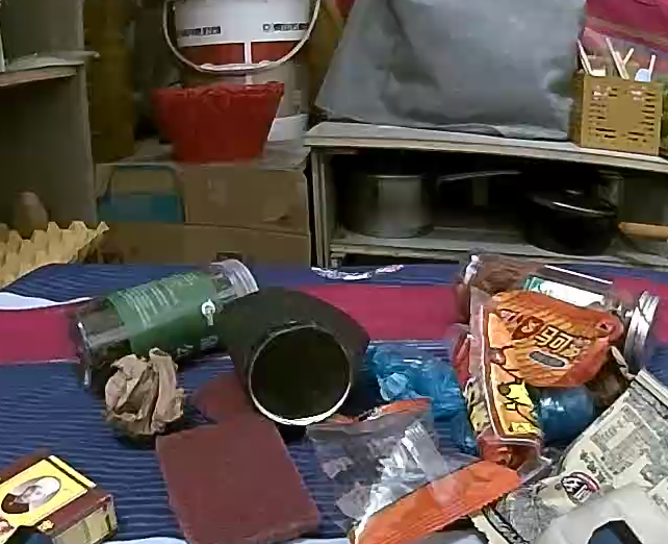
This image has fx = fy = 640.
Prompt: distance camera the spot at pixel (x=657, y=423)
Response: Around 28.0 centimetres.

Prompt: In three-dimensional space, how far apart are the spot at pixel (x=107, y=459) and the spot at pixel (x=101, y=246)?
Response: Somewhere around 77.6 centimetres.

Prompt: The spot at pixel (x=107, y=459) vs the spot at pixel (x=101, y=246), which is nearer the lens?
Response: The spot at pixel (x=107, y=459) is closer.

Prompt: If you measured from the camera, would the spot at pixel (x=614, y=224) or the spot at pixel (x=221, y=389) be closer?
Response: The spot at pixel (x=221, y=389), I think.

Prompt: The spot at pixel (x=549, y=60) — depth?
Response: The depth is 106.4 centimetres.

